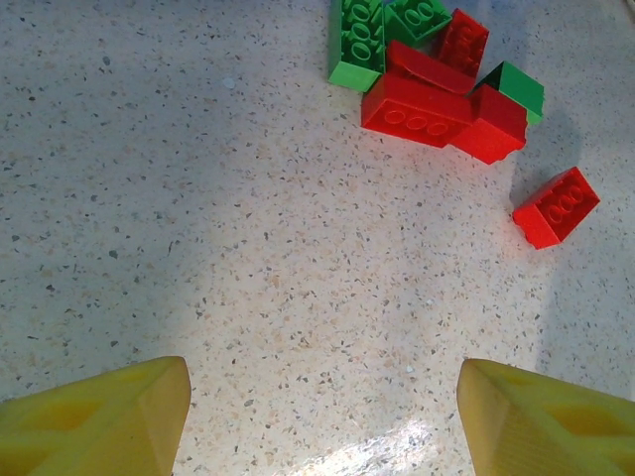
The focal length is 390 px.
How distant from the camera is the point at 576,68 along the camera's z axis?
14.34 inches

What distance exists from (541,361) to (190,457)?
0.22 m

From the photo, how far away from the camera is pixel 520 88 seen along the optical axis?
0.27 meters

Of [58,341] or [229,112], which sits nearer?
[58,341]

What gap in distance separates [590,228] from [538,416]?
11.94 inches

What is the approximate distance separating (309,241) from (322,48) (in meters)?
0.14

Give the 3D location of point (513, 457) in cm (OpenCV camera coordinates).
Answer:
(3.5, 3.9, 6.7)

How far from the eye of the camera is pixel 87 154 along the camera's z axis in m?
0.18

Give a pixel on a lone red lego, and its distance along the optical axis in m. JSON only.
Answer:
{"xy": [556, 206], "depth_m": 0.265}

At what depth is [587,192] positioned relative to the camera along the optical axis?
0.28 metres

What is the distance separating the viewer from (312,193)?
0.22m

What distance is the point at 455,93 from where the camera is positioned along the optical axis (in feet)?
0.81

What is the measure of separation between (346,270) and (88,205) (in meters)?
0.13

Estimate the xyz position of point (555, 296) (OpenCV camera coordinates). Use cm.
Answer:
(16.7, 4.1, 26.8)

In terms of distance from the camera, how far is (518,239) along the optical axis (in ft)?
0.89

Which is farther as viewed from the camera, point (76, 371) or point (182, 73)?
point (182, 73)

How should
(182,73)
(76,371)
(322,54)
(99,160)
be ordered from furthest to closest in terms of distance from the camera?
(322,54), (182,73), (99,160), (76,371)

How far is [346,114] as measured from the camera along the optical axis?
9.77 inches
